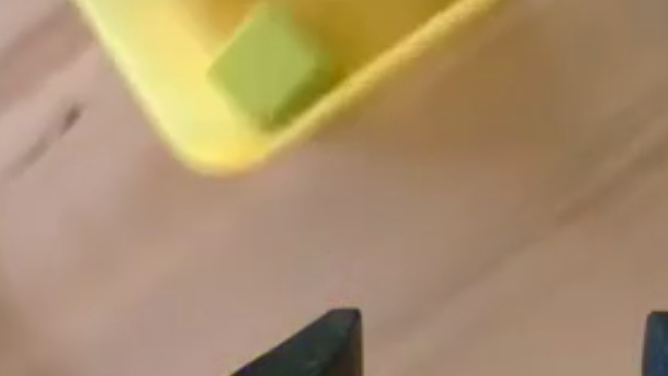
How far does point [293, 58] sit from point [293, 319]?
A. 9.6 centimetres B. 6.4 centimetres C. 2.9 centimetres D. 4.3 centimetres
A.
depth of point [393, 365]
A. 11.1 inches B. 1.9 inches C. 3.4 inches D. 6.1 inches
A.
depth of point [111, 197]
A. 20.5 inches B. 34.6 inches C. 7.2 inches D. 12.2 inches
D.
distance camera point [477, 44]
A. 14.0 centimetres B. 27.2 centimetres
B.
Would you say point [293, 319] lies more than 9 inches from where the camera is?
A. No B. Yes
B.
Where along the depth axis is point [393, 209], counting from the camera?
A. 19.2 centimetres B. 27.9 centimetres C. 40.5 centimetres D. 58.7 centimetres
B.
